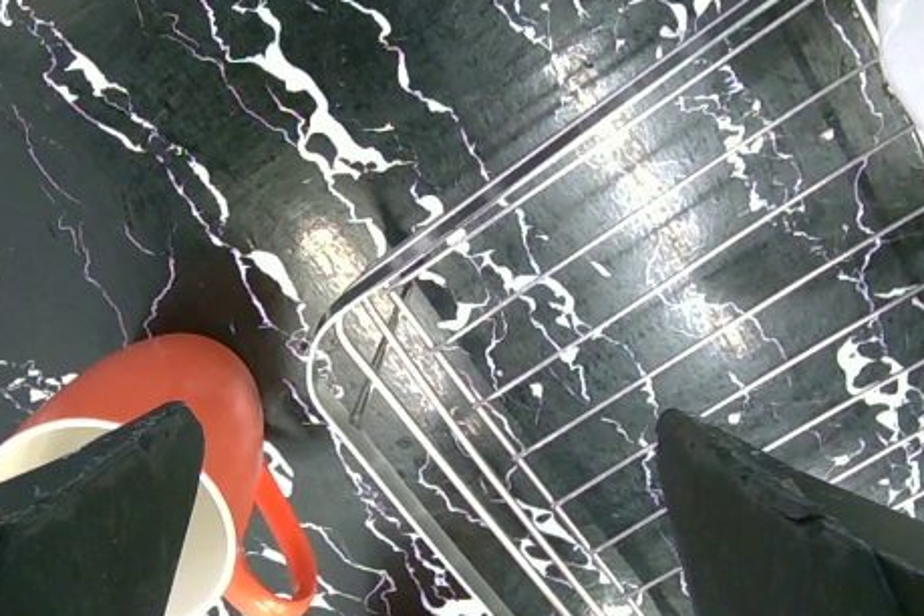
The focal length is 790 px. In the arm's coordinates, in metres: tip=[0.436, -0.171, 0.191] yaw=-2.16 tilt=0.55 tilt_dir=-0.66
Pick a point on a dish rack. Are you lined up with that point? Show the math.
Dish rack: pixel (741, 246)
Spot straight below the gripper: (420, 232)
Gap right in the image ≈ 0.132 m
Gap up in the image ≈ -0.005 m
Image right, in the arm's axes = (cos(yaw), sin(yaw)) = (cos(-2.16), sin(-2.16)) = (-0.556, -0.831)
Image up, in the arm's axes = (-sin(yaw), cos(yaw)) = (0.831, -0.556)
Move = gap right × image right + gap up × image up = 0.132 × (-0.556, -0.831) + (-0.005) × (0.831, -0.556) = (-0.078, -0.107) m
Goal = tip + move = (0.436, -0.171) + (-0.078, -0.107) = (0.358, -0.278) m
Length of the move = √((-0.078)² + (-0.107)²) = 0.132 m
Lined up (within 0.02 m)? 0.132 ≥ 0.02, so no
